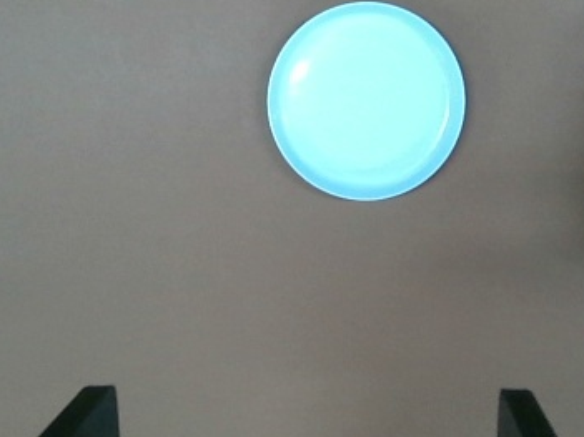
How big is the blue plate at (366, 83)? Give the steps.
Physical size ≈ 18.5 cm
Edges: (366, 2), (366, 200)
Size in the image = 200 - 2 = 198 px
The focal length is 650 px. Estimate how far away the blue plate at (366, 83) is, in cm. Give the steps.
Distance = focal length · physical size / size in the image = 650 · 18.5 / 198 = 60.7 cm
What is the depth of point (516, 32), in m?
0.611
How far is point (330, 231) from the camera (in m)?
0.639
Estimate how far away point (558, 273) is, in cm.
64.0
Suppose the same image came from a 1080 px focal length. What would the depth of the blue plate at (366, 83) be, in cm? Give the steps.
Distance = focal length · physical size / size in the image = 1080 · 18.5 / 198 = 100.9 cm
